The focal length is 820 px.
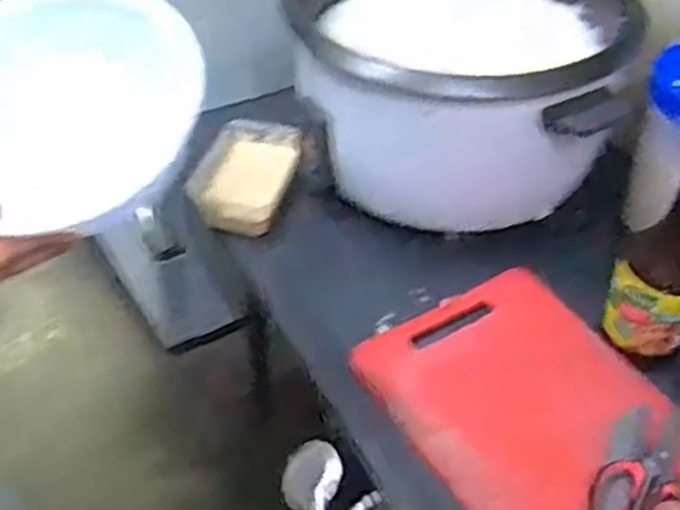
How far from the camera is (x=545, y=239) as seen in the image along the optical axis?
1.055 meters

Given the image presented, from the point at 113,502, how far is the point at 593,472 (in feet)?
3.636

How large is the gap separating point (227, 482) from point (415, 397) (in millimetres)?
880

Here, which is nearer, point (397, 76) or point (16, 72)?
point (16, 72)

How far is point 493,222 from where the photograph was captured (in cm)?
103.4

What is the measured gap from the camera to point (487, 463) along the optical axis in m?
0.814

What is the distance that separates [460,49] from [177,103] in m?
0.380

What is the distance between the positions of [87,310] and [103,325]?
0.168 ft

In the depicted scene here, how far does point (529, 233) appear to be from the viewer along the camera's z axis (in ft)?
3.487

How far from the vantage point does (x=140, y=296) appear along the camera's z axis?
5.904 feet

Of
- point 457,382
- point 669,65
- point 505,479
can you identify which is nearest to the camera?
point 505,479

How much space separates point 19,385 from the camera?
166.7 cm

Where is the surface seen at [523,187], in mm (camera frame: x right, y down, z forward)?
(226, -84, 1006)

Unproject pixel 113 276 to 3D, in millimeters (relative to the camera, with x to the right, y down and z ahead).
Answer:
(-539, 49, 1941)

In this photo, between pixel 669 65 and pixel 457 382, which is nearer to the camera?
pixel 457 382

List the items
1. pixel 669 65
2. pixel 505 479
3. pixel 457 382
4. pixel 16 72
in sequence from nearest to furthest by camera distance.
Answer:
pixel 16 72
pixel 505 479
pixel 457 382
pixel 669 65

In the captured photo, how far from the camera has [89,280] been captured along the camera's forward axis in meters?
1.960

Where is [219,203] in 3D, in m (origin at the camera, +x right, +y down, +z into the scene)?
(-0.160, -0.069, 1.074)

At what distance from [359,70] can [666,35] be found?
49.1 cm

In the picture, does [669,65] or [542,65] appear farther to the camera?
[669,65]

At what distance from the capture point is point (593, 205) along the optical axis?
104.6 cm

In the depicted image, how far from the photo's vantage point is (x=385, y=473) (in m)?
0.824

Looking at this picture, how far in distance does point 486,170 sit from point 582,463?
0.358 m
